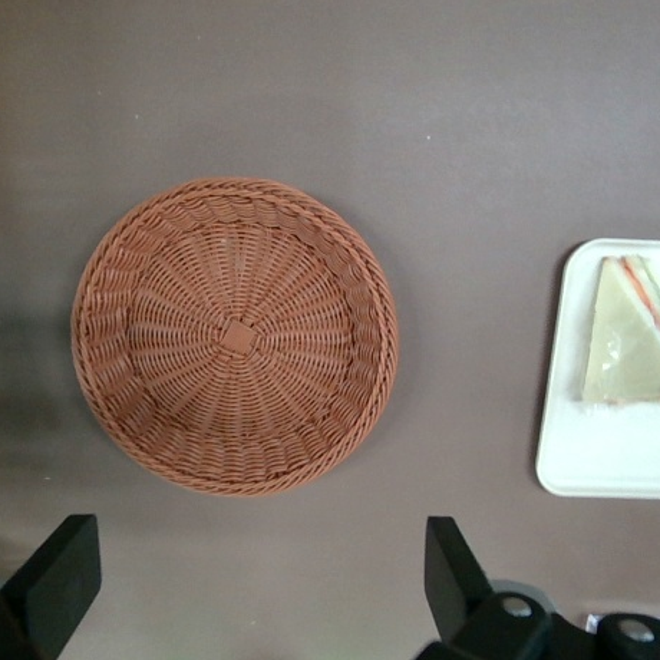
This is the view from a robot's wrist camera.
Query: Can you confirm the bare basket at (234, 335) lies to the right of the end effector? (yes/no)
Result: no
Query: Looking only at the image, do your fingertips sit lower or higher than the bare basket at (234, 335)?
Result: lower
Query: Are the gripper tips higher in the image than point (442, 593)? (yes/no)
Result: yes
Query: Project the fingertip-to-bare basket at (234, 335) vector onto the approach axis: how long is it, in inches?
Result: 14.9 in
